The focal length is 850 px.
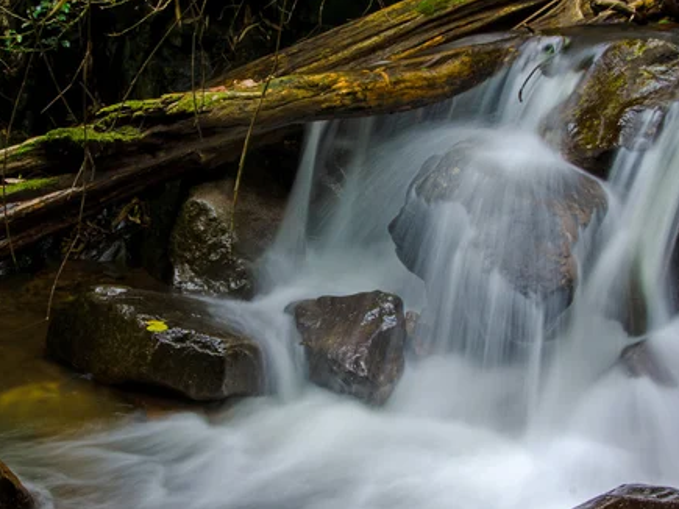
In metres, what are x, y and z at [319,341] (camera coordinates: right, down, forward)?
(-0.13, 0.55, 5.38)

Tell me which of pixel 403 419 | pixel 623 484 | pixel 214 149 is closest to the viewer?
pixel 623 484

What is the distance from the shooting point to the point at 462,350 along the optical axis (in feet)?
17.7

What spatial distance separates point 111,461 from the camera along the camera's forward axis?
4618 mm

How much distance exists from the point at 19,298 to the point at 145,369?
6.64ft

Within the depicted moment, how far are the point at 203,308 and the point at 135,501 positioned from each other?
1649 millimetres

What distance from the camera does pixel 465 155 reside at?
5791 mm

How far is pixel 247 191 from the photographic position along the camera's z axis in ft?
21.8

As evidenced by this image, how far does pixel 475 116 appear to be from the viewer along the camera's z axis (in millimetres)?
6580

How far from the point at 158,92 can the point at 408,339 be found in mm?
3610

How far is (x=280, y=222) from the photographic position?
6648 mm

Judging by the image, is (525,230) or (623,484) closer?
(623,484)

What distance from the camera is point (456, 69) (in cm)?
625

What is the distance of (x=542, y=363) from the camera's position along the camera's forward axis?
16.9 feet

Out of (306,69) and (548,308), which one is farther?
(306,69)

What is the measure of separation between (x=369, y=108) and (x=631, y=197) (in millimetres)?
1890

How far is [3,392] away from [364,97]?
2.97 m

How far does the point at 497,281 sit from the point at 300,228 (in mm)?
1981

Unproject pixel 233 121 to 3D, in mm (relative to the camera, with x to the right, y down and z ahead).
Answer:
(-707, -892, 5697)

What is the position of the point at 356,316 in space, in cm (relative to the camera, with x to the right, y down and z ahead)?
(11, 39, 531)

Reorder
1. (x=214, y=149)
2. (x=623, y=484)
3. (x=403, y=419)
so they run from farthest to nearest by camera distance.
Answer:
(x=214, y=149) > (x=403, y=419) > (x=623, y=484)

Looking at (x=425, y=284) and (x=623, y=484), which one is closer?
(x=623, y=484)

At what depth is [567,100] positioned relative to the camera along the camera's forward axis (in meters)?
6.08
